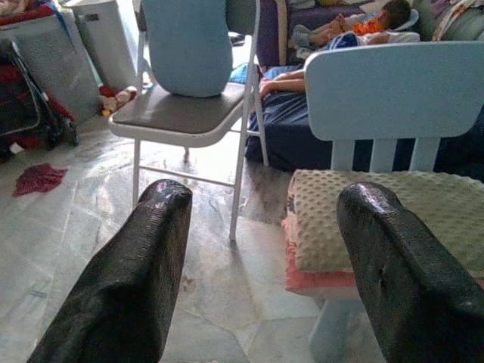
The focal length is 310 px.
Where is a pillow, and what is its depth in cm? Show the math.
Pixel: (189, 49)
Edges: (150, 48), (231, 48)
Apparent span = 231 − 150 = 81 px
Physical span ≈ 25.3 cm
Depth = focal length × physical span / apparent span = 310 × 25.3 / 81 = 96.8 cm
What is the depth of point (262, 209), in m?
1.151
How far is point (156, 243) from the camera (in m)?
0.066
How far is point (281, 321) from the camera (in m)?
0.846
